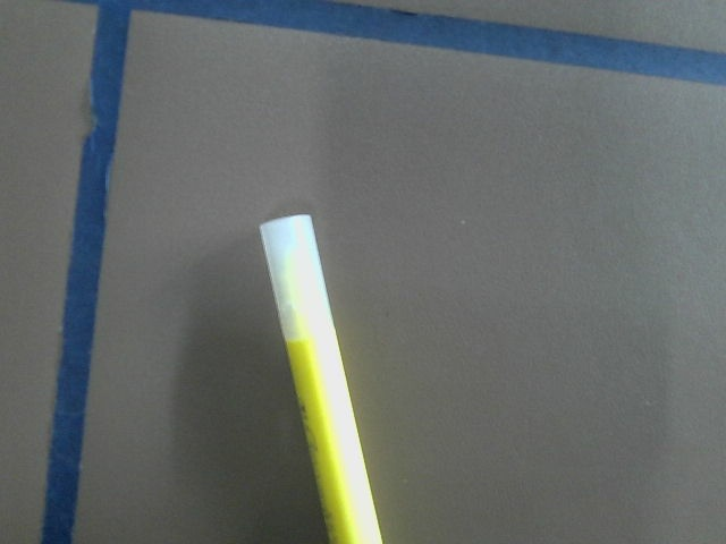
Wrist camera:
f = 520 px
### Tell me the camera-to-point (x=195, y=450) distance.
About 0.167 m

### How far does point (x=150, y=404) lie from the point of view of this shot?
About 0.166 m

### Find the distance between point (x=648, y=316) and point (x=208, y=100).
About 0.157 m

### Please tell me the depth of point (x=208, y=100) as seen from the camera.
About 0.164 m

